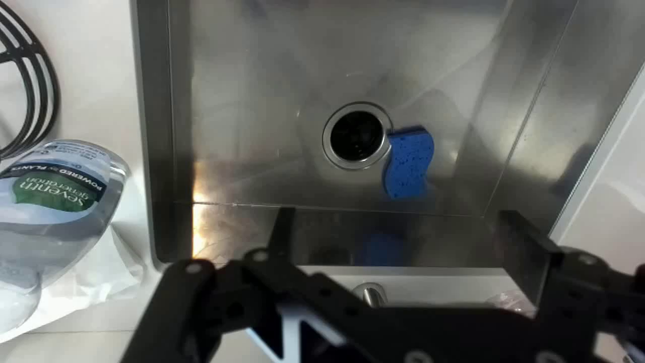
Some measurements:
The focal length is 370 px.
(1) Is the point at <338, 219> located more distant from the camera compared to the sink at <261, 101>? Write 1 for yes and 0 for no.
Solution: 1
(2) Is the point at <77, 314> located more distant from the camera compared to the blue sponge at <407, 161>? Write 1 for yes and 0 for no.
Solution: 0
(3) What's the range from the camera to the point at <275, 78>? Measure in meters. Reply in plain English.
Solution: The camera sees the point at <275, 78> at a depth of 0.481 m.
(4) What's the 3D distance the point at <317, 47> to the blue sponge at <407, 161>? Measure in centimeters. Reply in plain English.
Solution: The point at <317, 47> and the blue sponge at <407, 161> sit about 22.3 cm from each other.
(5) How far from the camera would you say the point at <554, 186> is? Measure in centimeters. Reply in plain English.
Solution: The distance from the camera to the point at <554, 186> is 55.4 cm.
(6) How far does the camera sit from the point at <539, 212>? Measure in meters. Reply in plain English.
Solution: Relative to the camera, the point at <539, 212> sits at a depth of 0.576 m.
